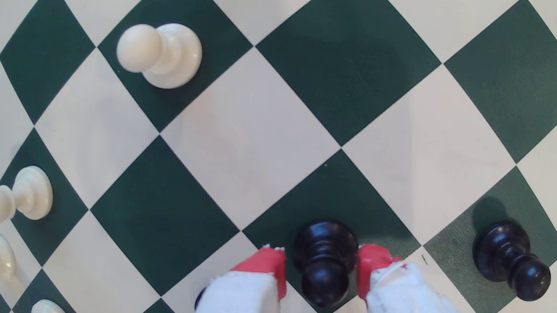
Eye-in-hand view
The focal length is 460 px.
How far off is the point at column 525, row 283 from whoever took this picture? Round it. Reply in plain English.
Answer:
4 in.
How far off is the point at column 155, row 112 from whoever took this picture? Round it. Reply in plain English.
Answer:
5 in.
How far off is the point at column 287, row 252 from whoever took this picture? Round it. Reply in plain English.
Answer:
5 in.
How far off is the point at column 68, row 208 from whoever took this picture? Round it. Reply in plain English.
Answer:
5 in.
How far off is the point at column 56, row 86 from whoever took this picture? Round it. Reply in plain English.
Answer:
5 in.
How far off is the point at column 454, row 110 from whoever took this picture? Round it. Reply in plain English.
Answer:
5 in.
